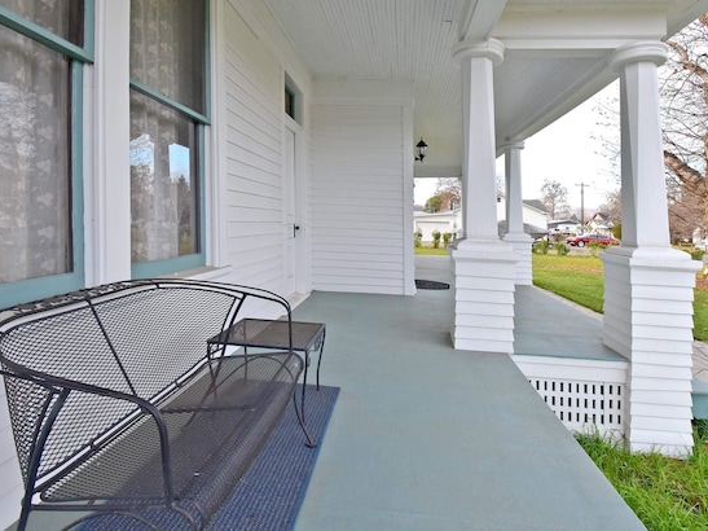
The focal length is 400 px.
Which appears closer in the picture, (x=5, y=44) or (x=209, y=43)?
(x=5, y=44)

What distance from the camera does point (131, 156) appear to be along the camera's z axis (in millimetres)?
2048

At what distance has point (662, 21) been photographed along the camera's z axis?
306 cm

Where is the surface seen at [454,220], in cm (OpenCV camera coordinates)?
(709, -313, 2785)

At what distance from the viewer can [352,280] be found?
5.94 meters

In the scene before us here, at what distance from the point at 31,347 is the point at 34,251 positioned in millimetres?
439

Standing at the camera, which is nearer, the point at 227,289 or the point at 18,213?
the point at 18,213

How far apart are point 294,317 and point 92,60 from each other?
123 inches

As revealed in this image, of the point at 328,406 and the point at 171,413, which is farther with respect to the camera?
the point at 328,406

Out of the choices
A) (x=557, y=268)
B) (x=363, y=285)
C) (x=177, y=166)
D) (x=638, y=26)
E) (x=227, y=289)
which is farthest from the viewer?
(x=557, y=268)

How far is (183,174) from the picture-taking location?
2.55 meters

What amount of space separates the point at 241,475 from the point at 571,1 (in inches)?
152

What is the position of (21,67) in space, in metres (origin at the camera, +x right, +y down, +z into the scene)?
(-1.15, -0.69, 1.43)

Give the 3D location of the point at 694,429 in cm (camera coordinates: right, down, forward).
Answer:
(276, 133, 316)

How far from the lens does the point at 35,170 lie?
1510mm

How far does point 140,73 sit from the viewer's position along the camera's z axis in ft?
6.77

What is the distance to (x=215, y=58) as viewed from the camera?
9.17 feet

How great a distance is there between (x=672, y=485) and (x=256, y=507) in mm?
2699

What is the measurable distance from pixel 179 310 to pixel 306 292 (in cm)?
364

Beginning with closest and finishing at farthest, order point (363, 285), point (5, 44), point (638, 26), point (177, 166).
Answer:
point (5, 44), point (177, 166), point (638, 26), point (363, 285)

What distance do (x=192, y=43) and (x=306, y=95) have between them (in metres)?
3.09

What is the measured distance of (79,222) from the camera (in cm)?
169

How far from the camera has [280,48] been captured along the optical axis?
429 centimetres
